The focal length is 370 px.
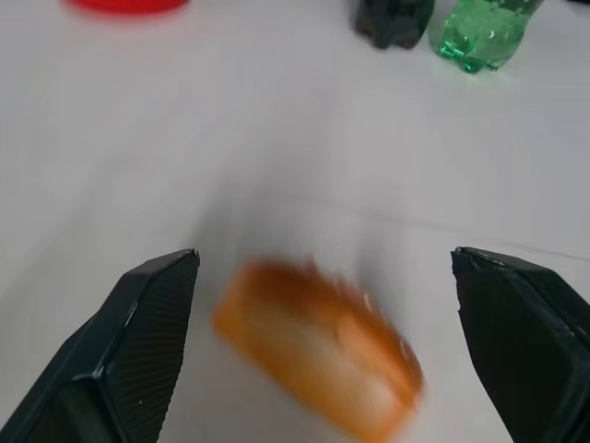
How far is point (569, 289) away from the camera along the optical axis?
0.066 meters

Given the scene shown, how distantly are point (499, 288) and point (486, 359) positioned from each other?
1.7 cm

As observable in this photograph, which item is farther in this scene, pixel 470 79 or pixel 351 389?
pixel 470 79

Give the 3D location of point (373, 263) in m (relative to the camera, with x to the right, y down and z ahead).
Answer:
(0.039, 0.020, 0.174)

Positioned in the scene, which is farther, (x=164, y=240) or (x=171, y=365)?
(x=164, y=240)

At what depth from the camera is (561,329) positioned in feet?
0.198

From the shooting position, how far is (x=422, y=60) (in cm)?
31.2

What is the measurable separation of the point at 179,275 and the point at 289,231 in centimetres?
10.1

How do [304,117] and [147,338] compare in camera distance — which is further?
[304,117]

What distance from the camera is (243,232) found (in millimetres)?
178

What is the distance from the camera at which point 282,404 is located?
0.415ft

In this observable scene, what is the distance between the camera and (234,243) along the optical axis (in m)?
0.173

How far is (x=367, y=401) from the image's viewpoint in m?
0.119

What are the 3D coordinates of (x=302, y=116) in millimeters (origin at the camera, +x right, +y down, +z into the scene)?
(7, -71, 242)

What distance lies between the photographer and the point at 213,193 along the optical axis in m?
0.192

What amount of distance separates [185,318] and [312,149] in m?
0.155

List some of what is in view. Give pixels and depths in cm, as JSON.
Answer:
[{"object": "bottles", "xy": [460, 28], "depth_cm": 28.9}]

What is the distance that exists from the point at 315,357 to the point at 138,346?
0.070 meters
